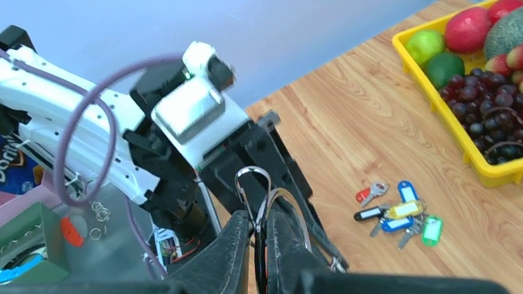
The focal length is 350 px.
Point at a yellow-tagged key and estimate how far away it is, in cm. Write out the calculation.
Pixel: (407, 209)
Opposite edges: (385, 214), (424, 205)
Size in the image = √((424 − 385)² + (214 − 205)²) = 40 px
Physical size ≈ 5.6 cm
Distance from the camera = focal length × physical size ÷ size in the image = 350 × 5.6 ÷ 40 = 49.0 cm
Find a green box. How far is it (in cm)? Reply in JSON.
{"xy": [50, 271], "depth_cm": 66.0}
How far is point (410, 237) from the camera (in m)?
0.501
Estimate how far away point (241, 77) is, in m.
0.815
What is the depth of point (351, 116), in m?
0.682
